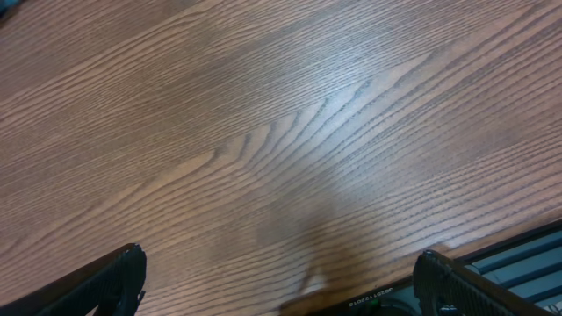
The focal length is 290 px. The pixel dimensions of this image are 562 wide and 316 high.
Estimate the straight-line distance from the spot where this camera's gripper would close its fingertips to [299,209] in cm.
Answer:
21.4

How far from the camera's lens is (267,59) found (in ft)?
1.02

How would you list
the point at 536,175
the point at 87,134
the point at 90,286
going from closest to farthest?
the point at 90,286
the point at 536,175
the point at 87,134

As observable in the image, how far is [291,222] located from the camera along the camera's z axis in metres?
0.31

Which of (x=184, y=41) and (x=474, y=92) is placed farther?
(x=184, y=41)

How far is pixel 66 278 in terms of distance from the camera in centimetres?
6.7

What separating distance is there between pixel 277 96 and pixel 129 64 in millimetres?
179

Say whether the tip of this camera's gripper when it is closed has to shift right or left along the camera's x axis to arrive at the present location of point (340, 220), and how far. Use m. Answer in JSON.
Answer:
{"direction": "right", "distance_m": 0.062}

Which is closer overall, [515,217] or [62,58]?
[515,217]

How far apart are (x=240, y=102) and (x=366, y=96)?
0.14m

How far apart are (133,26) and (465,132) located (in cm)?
38.5

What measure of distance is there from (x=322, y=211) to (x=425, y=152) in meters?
0.12

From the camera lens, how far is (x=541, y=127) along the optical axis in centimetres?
28.2

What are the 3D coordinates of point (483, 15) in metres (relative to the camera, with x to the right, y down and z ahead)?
(0.205, -0.147, 0.288)

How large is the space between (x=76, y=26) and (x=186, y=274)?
320 millimetres

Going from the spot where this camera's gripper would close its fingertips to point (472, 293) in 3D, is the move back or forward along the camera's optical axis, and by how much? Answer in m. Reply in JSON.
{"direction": "back", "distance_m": 0.027}

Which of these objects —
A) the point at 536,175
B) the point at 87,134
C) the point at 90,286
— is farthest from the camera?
the point at 87,134

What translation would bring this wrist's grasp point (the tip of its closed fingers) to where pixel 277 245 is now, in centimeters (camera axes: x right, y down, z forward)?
(-0.4, 5.9, 21.5)

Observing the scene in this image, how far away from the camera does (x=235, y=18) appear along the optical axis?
31.6 centimetres

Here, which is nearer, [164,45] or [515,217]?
[515,217]

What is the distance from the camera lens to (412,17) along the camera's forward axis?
0.29 meters

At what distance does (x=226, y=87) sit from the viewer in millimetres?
317

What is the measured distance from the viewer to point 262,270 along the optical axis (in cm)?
31.2

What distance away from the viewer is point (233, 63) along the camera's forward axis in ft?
1.04

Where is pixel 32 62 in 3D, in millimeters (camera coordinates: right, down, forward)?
(-305, -118, 344)

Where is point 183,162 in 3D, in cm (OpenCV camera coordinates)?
(-11.1, 0.3, 32.2)

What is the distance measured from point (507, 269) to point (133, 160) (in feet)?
1.36
